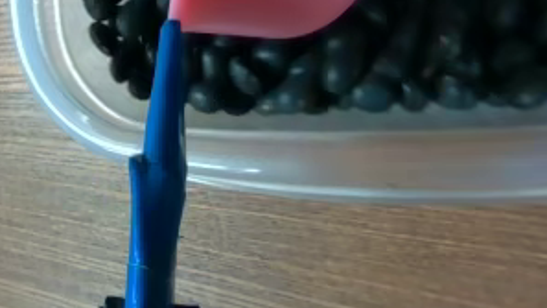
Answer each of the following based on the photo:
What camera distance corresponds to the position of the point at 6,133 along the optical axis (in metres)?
0.24

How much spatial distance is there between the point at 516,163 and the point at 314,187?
0.114ft

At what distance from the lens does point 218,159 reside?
13.0cm

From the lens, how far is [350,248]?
0.19 metres

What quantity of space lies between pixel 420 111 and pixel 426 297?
0.07m

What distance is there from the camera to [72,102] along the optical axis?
13.8cm

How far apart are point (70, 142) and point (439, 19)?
0.479 ft

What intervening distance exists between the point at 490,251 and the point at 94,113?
11.4cm

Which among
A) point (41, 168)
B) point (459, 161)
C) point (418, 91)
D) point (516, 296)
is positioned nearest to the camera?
point (459, 161)

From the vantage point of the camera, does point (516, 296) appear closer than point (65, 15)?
No

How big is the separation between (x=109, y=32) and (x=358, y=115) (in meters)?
0.07

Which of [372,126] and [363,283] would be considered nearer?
[372,126]

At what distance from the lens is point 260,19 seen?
12.2 centimetres

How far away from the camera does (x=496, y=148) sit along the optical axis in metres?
0.11

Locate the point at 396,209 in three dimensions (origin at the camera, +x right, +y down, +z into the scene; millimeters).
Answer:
(34, 16, 186)

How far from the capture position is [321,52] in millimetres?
141

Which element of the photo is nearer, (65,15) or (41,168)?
(65,15)

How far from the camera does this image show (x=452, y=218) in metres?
0.18

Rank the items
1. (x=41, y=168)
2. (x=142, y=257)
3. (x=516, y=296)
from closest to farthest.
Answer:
(x=142, y=257) < (x=516, y=296) < (x=41, y=168)

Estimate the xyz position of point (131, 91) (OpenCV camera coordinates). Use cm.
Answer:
(-3.6, -1.6, 14.7)

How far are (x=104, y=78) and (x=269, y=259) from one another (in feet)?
0.29

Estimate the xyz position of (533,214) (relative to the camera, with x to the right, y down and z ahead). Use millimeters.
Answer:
(66, 16, 175)

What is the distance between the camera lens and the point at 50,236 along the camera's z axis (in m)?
0.23
